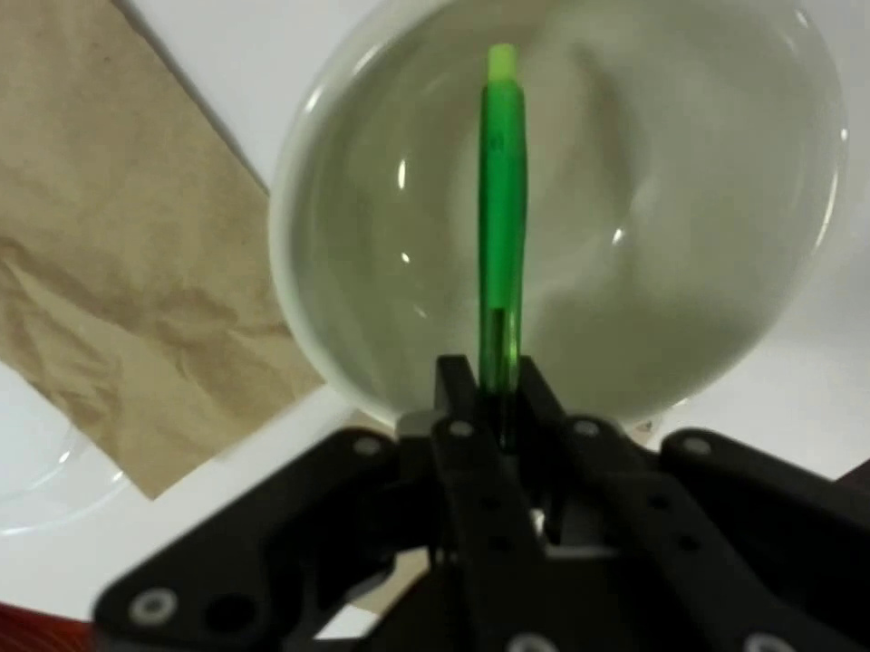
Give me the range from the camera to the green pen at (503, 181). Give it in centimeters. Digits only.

14.9

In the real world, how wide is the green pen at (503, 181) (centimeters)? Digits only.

1.1

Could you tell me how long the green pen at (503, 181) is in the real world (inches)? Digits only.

3.2

